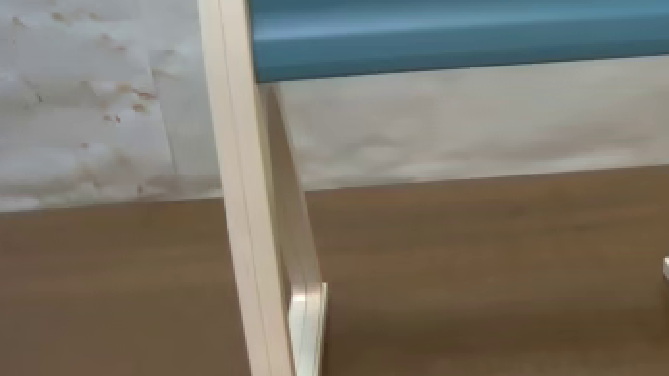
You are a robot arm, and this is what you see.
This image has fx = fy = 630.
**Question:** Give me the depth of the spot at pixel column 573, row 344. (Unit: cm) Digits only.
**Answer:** 41.1

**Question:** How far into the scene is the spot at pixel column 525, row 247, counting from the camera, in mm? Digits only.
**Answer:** 516

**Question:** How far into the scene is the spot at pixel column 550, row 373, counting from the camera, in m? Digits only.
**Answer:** 0.391

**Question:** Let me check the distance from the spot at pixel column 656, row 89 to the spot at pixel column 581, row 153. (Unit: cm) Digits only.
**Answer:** 9.2

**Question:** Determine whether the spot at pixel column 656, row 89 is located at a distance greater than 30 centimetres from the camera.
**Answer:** yes

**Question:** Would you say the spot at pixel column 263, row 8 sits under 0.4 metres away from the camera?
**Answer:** yes

